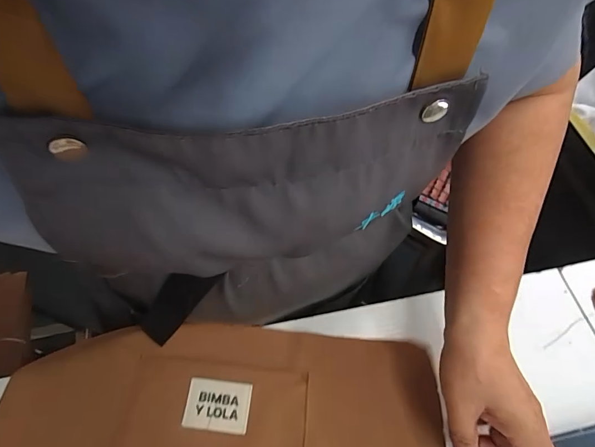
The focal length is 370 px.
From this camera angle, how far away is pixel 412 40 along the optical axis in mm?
174

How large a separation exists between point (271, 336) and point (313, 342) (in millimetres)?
43

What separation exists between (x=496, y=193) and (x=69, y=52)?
0.302 m

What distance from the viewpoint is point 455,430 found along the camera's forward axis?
11.41 inches

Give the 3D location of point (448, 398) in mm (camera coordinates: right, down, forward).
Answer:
(117, 136, 285)

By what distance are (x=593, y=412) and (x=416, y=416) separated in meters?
0.183

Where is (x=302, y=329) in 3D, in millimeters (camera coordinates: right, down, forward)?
(5, 110, 384)

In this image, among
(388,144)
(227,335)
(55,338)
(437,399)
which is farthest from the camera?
(55,338)

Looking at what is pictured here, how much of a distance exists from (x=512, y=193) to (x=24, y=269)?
0.947 metres

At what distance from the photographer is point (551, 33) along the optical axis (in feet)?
0.574

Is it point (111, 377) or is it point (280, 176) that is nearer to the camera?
point (280, 176)

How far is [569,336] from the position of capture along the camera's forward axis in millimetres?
387

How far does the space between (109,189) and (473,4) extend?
0.187 meters

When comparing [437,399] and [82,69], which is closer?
[82,69]

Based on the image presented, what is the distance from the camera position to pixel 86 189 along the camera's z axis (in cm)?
17.5

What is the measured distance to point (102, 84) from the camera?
0.163m

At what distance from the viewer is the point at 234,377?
36.1 centimetres

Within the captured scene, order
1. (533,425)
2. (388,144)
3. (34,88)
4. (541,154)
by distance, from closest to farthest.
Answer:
(34,88), (388,144), (533,425), (541,154)

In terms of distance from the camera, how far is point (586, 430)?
0.340 meters

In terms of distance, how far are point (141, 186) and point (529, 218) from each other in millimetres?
290

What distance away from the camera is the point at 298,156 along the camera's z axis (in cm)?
16.9

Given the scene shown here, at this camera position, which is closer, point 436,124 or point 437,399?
point 436,124

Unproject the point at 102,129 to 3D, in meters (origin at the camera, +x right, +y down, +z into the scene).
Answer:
(-0.080, -0.038, 0.152)
